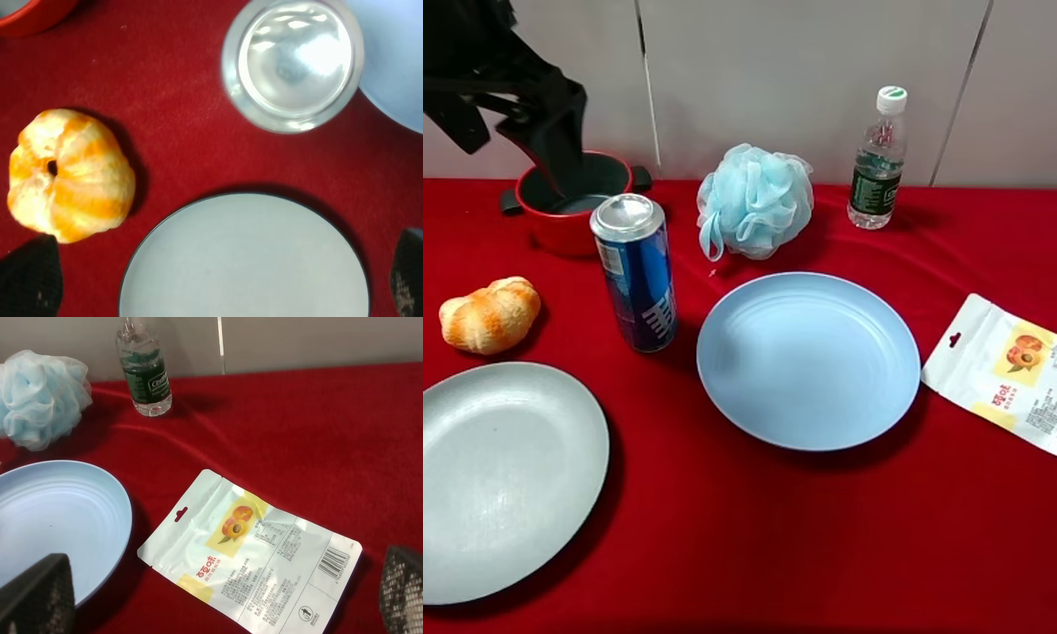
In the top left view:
Prompt: is the blue can seen at (292,62) closer than 80 mm to the camera
Response: No

Prompt: Tell me the distance from the viewpoint to the grey-green plate seen at (244,261). Give it in millimetres.
Response: Around 370 mm

Prompt: Can you measure the blue can seen at (292,62) to the grey-green plate seen at (244,261) in millimetres?
Response: Around 235 mm

Prompt: distance from camera to the bread roll seen at (70,174) in millimetres?
Response: Around 317 mm

